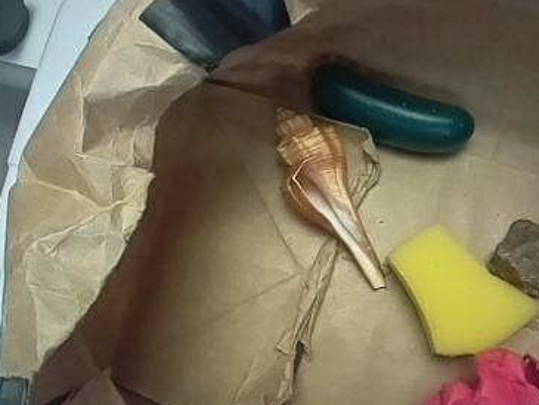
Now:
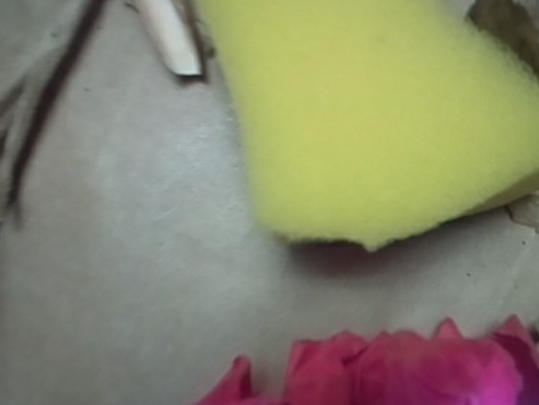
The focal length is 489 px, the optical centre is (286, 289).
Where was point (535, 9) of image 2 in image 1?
[518, 269]
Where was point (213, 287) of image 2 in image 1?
[401, 373]
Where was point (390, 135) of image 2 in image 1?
[478, 318]
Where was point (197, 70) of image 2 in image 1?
[382, 284]
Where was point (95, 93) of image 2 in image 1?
[337, 298]
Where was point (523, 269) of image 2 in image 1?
[529, 346]
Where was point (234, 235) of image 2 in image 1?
[407, 350]
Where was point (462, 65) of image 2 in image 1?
[498, 292]
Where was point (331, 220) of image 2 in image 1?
[463, 348]
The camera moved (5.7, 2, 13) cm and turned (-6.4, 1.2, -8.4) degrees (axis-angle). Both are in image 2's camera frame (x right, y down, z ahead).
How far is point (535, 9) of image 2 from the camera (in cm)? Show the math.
In image 1: (518, 269)
Lens distortion: too large to triangulate
Estimated depth ≈ 6.0 cm
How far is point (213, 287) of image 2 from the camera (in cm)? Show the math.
In image 1: (401, 373)
Lens distortion: small
With the camera's turn undone = (401, 373) rotated by (6.4, -1.2, 8.4) degrees = (379, 332)
Parallax in x = 379 - 213 = 166 px
Pixels from centre = 379 - 286 = 93 px
Depth = (focal length * move right - pixels from centre * move ahead) / parallax = (489 * 5.7 - 93 * 13) / 166 = (2787.3 - 1209) / 166 = 1578.3 / 166 = 9.5 cm
